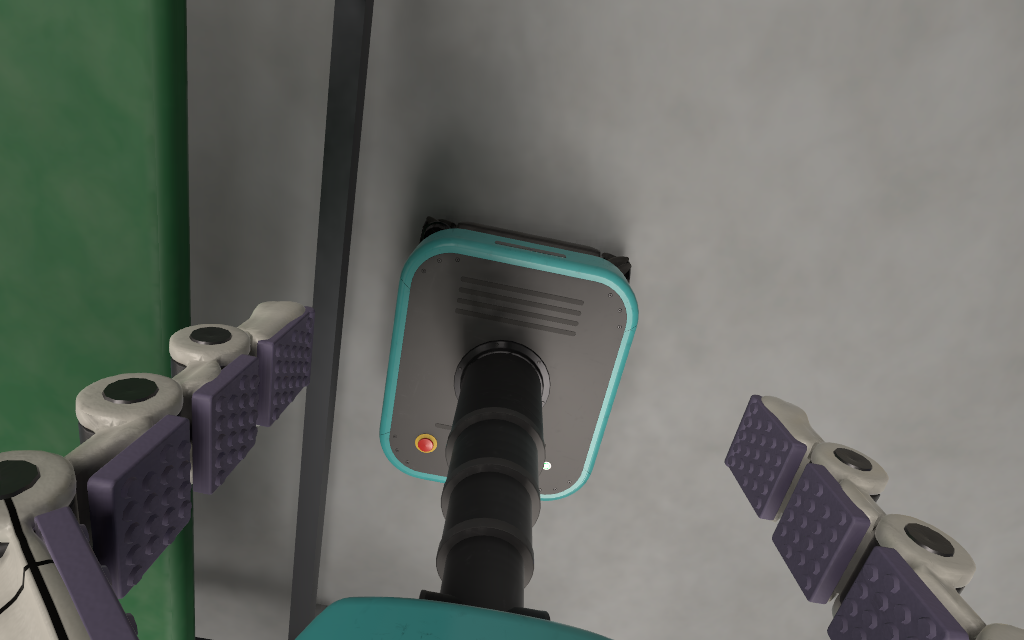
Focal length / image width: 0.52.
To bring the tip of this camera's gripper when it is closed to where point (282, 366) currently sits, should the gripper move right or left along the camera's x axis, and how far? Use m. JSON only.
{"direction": "left", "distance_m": 0.057}

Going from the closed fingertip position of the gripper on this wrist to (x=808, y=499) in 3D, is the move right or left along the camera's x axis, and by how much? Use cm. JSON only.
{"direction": "right", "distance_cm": 5.8}

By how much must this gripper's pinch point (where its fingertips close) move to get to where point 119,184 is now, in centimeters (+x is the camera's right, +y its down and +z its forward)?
(-28.1, -11.3, 23.8)

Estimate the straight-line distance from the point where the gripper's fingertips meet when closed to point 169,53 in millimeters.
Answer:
372

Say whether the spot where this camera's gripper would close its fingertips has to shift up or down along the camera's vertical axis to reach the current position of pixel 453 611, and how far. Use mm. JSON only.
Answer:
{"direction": "down", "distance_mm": 242}

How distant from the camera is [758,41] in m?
1.099

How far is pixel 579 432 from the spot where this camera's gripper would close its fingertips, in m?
1.045

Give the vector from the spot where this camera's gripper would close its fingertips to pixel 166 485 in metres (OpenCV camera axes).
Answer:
(-0.060, 0.008, -0.060)

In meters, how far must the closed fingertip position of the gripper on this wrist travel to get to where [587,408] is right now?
1.016

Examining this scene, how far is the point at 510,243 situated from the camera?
3.508ft

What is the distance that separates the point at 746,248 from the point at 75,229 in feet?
3.965

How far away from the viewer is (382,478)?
151.0cm

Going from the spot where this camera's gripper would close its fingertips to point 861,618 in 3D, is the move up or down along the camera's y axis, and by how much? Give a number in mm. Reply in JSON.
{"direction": "down", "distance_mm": 34}

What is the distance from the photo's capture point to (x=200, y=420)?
0.324ft

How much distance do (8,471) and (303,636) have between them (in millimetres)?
478

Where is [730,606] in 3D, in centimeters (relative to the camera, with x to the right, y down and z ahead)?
(65.5, 85.9, 164.9)

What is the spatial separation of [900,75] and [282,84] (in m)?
1.268

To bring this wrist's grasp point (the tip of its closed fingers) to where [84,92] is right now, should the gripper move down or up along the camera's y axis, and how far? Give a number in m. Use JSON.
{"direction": "up", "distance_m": 0.169}

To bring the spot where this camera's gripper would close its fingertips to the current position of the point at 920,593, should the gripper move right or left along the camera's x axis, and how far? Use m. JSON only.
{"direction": "right", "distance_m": 0.060}

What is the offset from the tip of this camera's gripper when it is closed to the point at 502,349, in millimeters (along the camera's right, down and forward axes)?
(-23, 40, 934)
